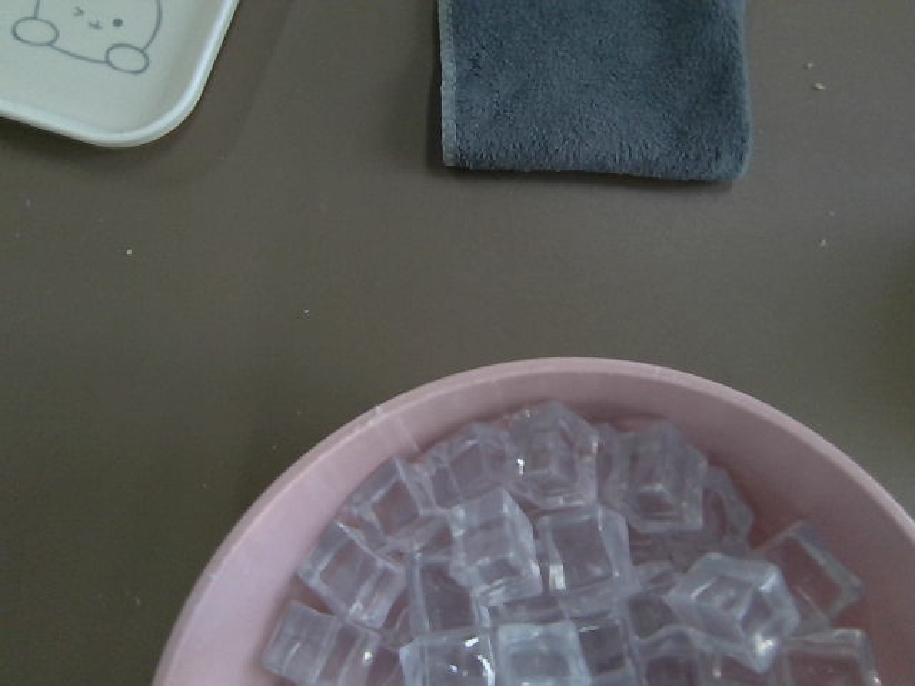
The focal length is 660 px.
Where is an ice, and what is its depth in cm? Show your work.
Pixel: (732, 599)
Edges: (709, 639), (774, 567)
Size in pixels = sqrt((774 - 709)^2 + (639 - 567)^2) = 97 px
Physical size: about 2.7 cm
Depth = focal length * physical size / size in pixels = 660 * 2.7 / 97 = 18.4 cm
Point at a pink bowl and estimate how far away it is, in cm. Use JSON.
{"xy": [792, 475], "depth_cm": 16.8}
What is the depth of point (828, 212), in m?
0.272
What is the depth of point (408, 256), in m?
0.266
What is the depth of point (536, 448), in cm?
19.2
